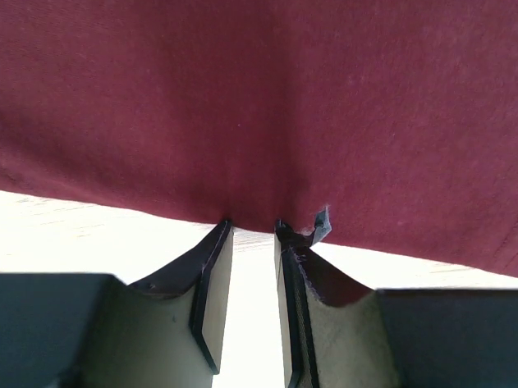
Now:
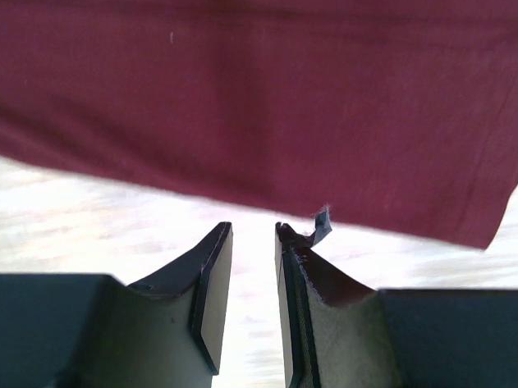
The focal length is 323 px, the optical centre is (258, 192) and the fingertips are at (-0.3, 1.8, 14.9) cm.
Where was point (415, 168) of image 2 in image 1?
[449, 173]
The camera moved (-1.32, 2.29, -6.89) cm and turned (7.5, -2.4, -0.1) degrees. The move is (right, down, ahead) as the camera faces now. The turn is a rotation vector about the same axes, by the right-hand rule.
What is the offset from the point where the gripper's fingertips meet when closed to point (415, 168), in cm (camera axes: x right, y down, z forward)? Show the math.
Same point in image 1: (449, 173)
Lens distortion: small
With the camera's turn undone = (449, 173) rotated by (-7.5, 2.4, 0.1) degrees = (468, 216)
Parallax in x = 468 - 415 = 53 px
Pixels from centre = 468 - 258 = 210 px
Depth = (focal length · move right - pixels from centre · move ahead) / parallax = (323 · (-1.32) - 210 · (-6.89)) / 53 = (-426.36 - (-1446.9)) / 53 = 1020.54 / 53 = 19.3 cm
Right of the camera = (x - centre x) · depth / focal length = (415 - 258) · 19.3 / 323 = 9.4 cm
Down from the camera = (y - centre y) · depth / focal length = (168 - 192) · 19.3 / 323 = -1.4 cm
Offset = (right, down, depth) - fingertips = (9.4, -1.4, 19.3) - (-0.3, 1.8, 14.9) = (9.7, -3.2, 4.4) cm
Between the fingers? no
